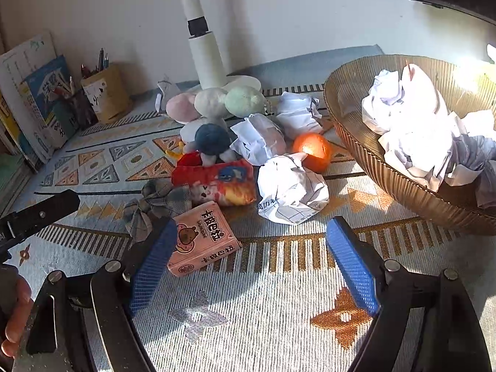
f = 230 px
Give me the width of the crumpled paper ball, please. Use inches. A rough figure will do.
Approx. 2 in
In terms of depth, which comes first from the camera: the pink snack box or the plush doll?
The pink snack box
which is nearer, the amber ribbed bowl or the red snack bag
The amber ribbed bowl
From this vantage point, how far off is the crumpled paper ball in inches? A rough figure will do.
Approx. 7 in
